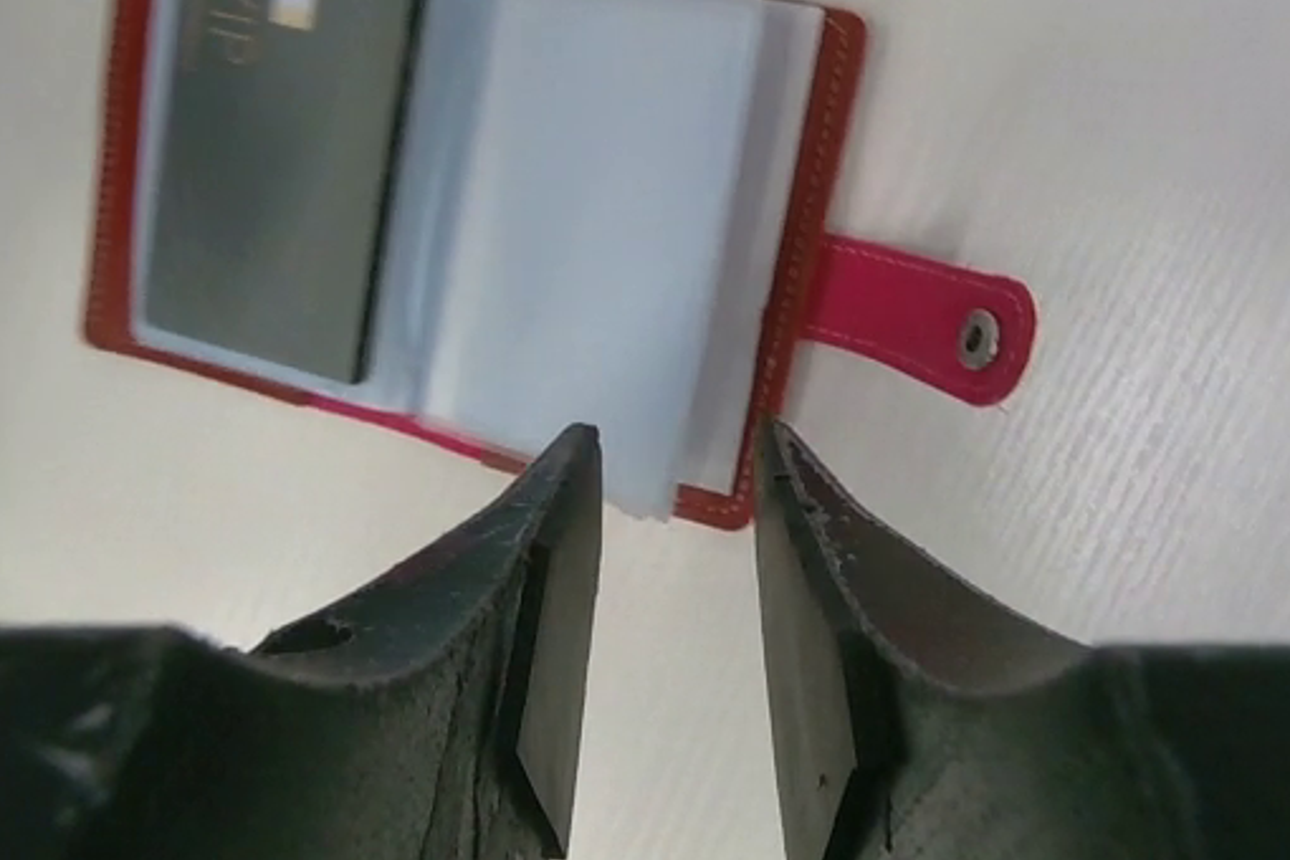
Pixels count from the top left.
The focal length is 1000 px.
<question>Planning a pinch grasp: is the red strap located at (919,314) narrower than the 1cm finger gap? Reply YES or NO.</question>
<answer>NO</answer>
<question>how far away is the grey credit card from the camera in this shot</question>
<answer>20.3cm</answer>
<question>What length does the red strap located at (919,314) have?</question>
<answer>4.2cm</answer>
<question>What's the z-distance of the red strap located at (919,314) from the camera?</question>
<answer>19.2cm</answer>
